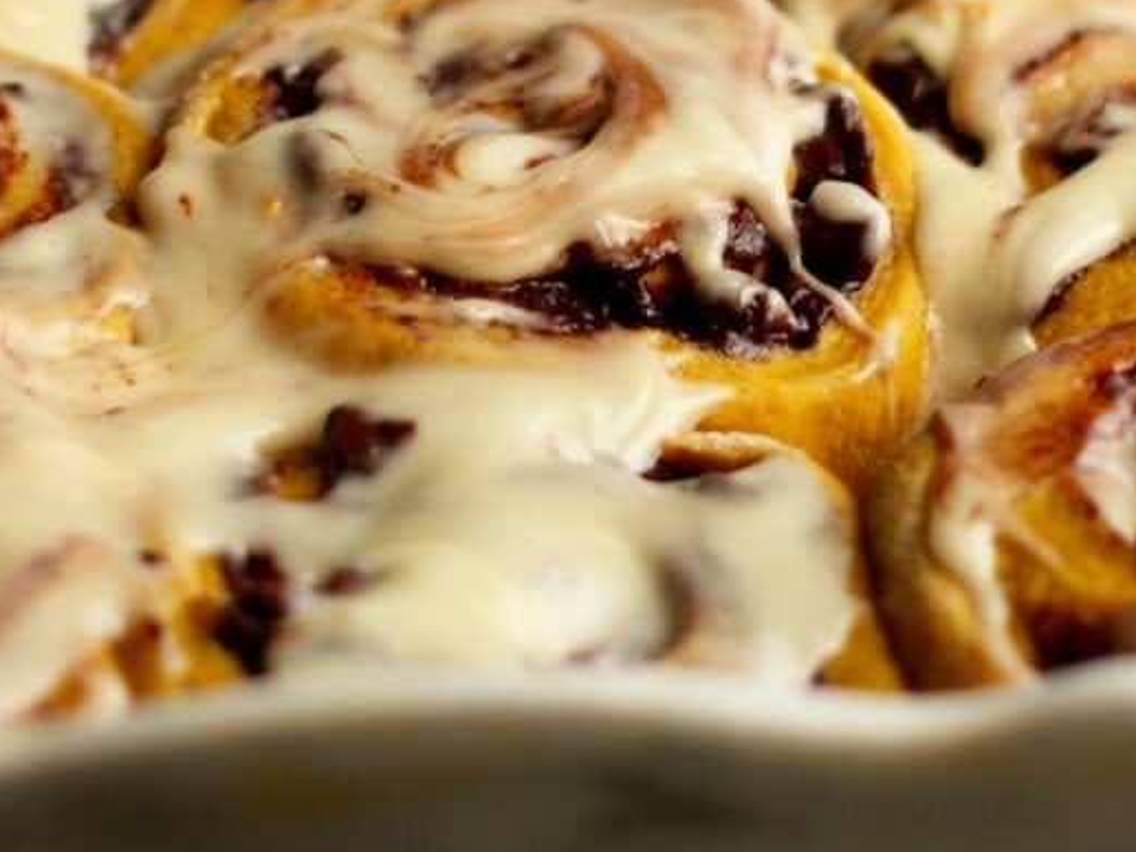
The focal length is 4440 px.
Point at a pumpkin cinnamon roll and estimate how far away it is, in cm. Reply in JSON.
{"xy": [560, 177], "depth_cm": 47.1}
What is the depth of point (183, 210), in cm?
48.1
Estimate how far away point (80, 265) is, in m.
0.47
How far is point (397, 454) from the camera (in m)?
0.44
